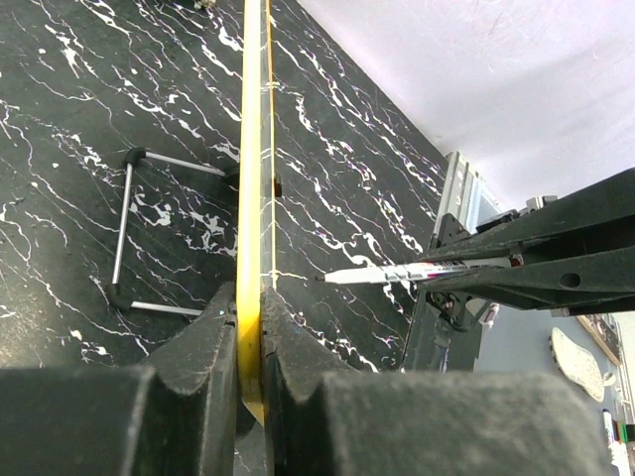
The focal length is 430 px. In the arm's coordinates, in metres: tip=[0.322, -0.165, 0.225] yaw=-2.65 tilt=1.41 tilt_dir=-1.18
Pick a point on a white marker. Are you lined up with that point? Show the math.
White marker: pixel (416, 272)
Going straight down, the gripper lands at: (85, 387)
Offset right in the picture ≈ 0.140 m
Offset up in the picture ≈ 0.054 m
Picture right, in the arm's axes = (cos(yaw), sin(yaw)) = (cos(-2.65), sin(-2.65)) = (-0.882, -0.472)
Picture up, in the arm's axes = (-sin(yaw), cos(yaw)) = (0.472, -0.882)
Move = offset right × picture right + offset up × picture up = 0.140 × (-0.882, -0.472) + 0.054 × (0.472, -0.882) = (-0.098, -0.114) m
Goal = tip + move = (0.322, -0.165) + (-0.098, -0.114) = (0.224, -0.279) m
Length of the move = √((-0.098)² + (-0.114)²) = 0.150 m
Lined up (within 0.02 m)? 0.150 ≥ 0.02, so no
